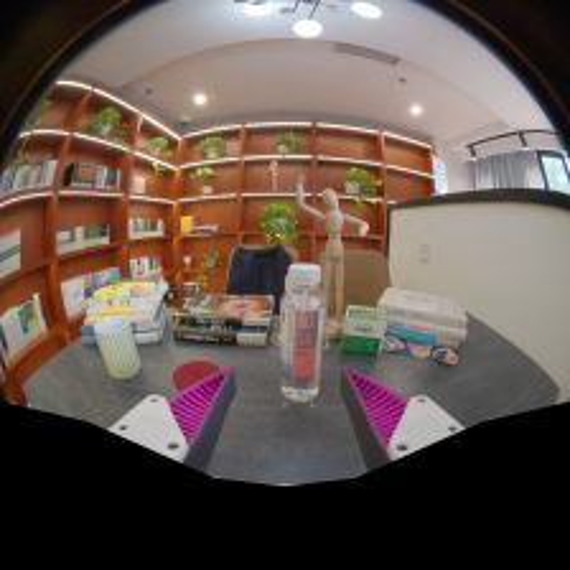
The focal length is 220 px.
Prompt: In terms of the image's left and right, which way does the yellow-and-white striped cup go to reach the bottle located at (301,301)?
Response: Right.

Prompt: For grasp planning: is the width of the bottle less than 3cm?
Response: No.

